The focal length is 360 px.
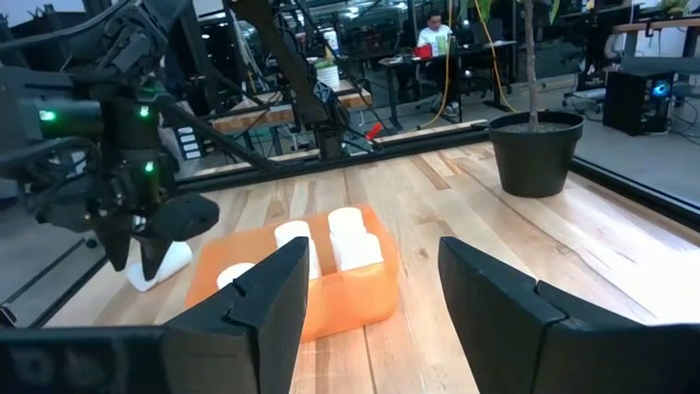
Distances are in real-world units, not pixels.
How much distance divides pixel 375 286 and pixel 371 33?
11.827ft

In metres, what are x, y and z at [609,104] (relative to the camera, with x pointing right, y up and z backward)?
(2.194, 0.767, -2.932)

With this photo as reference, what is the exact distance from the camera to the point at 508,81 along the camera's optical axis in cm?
365.8

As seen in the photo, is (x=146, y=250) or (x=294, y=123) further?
(x=294, y=123)

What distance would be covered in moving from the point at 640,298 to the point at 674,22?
10.418 feet

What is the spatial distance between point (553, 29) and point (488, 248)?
14.395ft

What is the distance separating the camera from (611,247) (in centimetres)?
37.4

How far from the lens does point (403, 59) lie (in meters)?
3.44

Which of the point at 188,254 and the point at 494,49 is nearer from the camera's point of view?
the point at 188,254

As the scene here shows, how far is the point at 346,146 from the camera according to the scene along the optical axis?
2.586ft

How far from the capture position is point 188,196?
394 millimetres

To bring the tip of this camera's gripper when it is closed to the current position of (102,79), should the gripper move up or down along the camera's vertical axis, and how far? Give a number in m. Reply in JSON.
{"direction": "up", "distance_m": 0.129}

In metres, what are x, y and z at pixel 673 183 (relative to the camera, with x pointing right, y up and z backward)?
(1.936, 0.080, -2.085)

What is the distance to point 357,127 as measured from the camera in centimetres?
83.5

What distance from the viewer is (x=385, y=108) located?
12.155 ft

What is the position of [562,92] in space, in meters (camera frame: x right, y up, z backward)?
(2.325, 1.118, -3.789)

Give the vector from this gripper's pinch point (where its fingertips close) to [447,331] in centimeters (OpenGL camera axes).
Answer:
(7.8, -9.8, -20.0)

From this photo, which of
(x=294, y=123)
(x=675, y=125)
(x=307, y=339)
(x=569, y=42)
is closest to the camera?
(x=307, y=339)

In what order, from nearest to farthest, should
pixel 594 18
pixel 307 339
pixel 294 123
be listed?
pixel 307 339, pixel 294 123, pixel 594 18

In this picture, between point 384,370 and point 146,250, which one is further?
point 146,250

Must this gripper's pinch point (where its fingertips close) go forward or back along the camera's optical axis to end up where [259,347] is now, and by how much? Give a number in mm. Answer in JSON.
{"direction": "back", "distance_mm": 46}

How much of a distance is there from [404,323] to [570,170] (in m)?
0.41

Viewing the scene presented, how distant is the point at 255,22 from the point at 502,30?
3712 millimetres

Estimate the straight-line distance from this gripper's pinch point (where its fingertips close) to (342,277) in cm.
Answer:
18.8

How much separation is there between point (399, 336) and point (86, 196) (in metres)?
0.31

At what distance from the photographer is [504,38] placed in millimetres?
3580

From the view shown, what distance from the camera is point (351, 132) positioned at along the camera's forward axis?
0.77 meters
